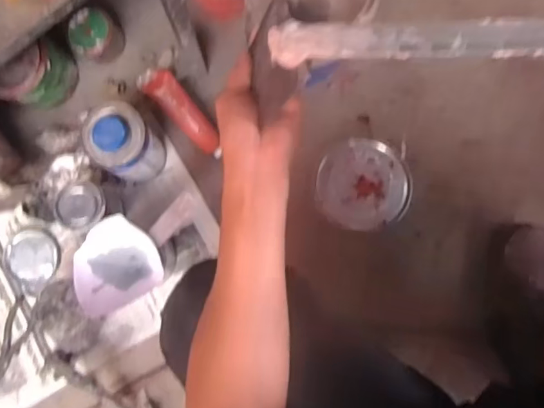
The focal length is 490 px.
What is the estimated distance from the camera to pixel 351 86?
0.828 meters

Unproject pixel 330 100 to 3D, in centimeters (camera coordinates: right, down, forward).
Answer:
(9.5, -17.6, 83.1)

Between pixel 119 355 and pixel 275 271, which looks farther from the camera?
pixel 119 355

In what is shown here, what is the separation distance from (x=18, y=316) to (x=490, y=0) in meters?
0.938

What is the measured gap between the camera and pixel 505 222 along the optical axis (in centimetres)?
80.7

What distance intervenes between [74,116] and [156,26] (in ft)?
0.668

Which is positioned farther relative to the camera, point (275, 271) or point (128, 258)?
point (128, 258)

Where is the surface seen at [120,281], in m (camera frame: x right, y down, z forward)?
(-0.216, 0.109, 0.686)

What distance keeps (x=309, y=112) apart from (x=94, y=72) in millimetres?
365

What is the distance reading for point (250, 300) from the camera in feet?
1.505

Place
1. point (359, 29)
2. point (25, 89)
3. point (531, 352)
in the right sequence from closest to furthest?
point (359, 29)
point (25, 89)
point (531, 352)

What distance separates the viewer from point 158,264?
64.8 centimetres

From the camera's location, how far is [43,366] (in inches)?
29.76

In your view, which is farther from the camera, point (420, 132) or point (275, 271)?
point (420, 132)

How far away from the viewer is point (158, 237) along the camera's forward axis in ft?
2.056

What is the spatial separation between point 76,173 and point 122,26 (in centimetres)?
25.0

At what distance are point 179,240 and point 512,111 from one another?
0.568 meters

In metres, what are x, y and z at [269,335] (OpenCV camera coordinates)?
(-0.005, 0.118, 0.461)

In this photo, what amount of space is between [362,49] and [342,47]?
15mm

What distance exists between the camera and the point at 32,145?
0.756m

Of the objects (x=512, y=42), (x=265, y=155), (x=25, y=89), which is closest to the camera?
(x=512, y=42)

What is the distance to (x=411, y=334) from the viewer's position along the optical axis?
0.786 metres

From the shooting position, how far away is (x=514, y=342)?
2.512 feet
